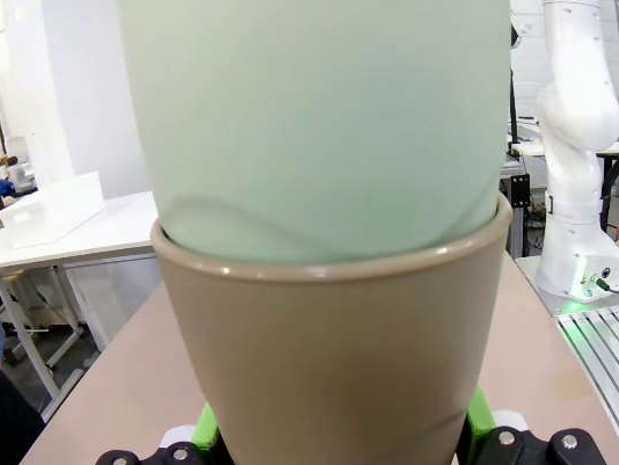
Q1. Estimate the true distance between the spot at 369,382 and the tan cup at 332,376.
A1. About 0.7cm

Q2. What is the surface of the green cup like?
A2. Plain and smooth

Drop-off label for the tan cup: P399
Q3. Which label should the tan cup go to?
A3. The tan cup should go to P399.

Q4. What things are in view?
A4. A pale green cup, a tan cup, gripper fingers, a tan table, a white table and a white robot arm are in view.

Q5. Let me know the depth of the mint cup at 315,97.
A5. About 5.9cm

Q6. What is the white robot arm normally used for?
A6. It is normally used to move and handle objects automatically.

